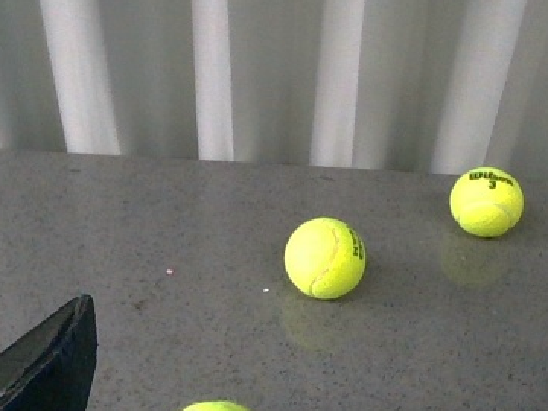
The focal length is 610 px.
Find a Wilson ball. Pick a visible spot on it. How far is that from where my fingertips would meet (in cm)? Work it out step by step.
Where the fingertips would meet: at (337, 322), depth ≈ 10.2 cm
Wilson ball: at (486, 194), depth ≈ 57.9 cm
Ahead = object depth − fingertip depth = 57.9 − 10.2 = 47.7 cm
Right of the fingertips ≈ 18.4 cm
Down from the fingertips ≈ -2.2 cm
Straight-line distance = √(ahead² + right² + down²) = √(47.7² + 18.4² + (-2.2)²) = 51.2 cm
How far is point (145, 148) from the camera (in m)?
0.739
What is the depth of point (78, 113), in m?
0.687
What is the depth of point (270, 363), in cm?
45.0
